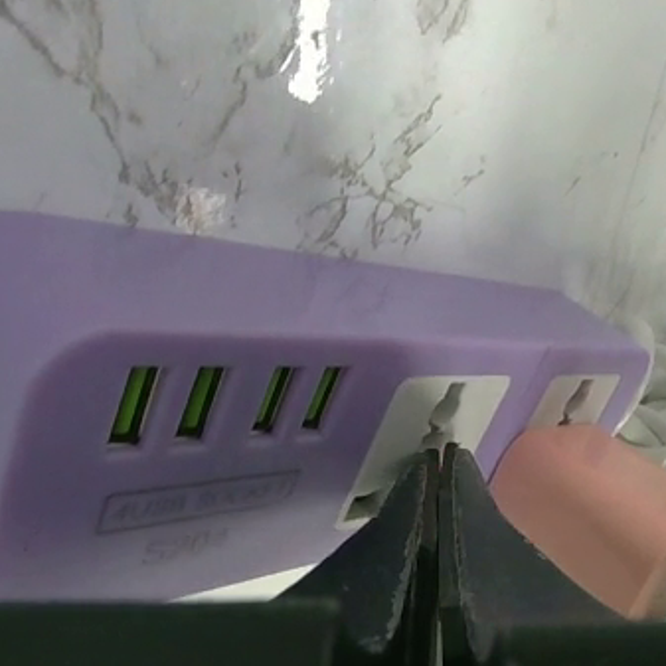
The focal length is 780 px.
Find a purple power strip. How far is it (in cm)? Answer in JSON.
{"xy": [42, 311], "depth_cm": 8.7}
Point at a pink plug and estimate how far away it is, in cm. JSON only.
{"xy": [625, 528], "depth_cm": 15.8}
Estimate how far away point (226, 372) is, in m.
0.10
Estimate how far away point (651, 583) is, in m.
0.15
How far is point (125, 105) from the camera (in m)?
0.11
